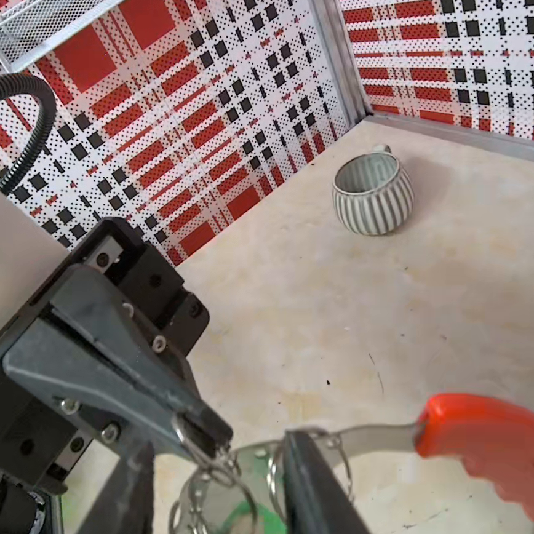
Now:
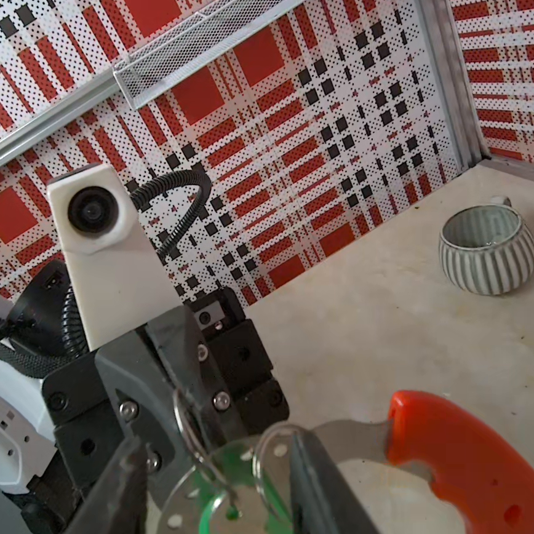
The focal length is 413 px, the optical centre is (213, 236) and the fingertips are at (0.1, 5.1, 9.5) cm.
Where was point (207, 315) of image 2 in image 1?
[105, 256]
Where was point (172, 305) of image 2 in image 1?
[58, 261]
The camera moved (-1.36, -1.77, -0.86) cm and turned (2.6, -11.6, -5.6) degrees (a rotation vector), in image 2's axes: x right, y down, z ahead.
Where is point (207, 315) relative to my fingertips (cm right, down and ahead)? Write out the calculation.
Match in image 1: (105, 256)
Lens distortion: small, but non-square pixels can throw off triangulation
Depth ≈ 21.2 cm
Right of the camera ≈ -0.3 cm
Down from the camera ≈ 3.8 cm
From the fingertips = (right, down, depth) - fingertips = (-0.3, 3.8, 21.2) - (0.1, 5.1, 9.5) = (-0.4, -1.3, 11.7) cm
Between the fingers? no
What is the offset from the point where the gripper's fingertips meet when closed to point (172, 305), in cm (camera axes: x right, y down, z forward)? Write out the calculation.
Match in image 1: (58, 261)
Lens distortion: small, but non-square pixels can throw off triangulation
Depth ≈ 19.9 cm
Right of the camera ≈ -2.0 cm
Down from the camera ≈ 3.1 cm
From the fingertips = (right, down, depth) - fingertips = (-2.0, 3.1, 19.9) - (0.1, 5.1, 9.5) = (-2.1, -2.0, 10.4) cm
Between the fingers? no
